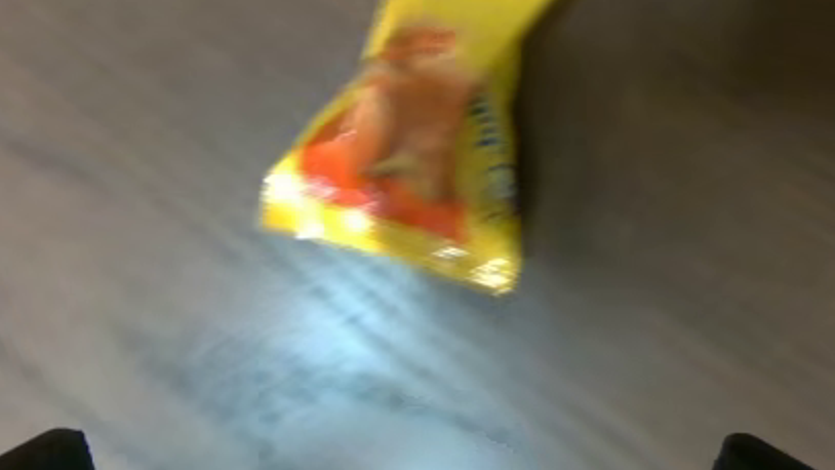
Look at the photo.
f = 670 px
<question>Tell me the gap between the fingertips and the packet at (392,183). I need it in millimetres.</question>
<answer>70 mm</answer>
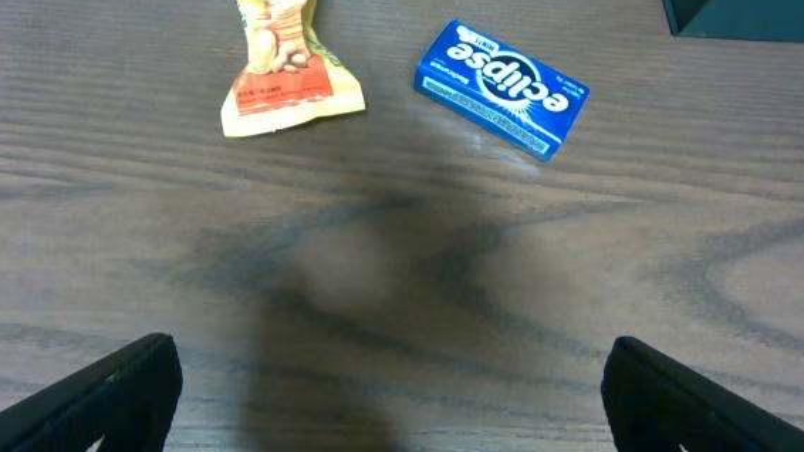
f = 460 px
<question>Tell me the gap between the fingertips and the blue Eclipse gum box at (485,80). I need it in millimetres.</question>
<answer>156 mm</answer>
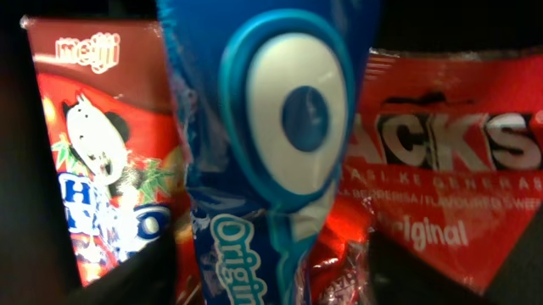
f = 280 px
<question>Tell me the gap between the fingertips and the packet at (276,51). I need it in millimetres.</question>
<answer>69 mm</answer>
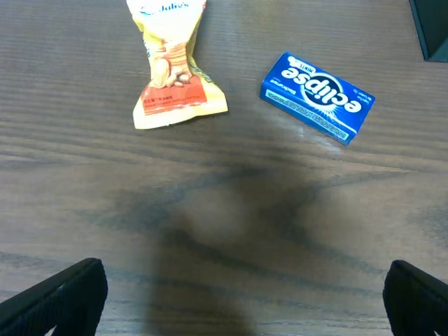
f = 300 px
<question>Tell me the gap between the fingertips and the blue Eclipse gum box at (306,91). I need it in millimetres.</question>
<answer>156 mm</answer>
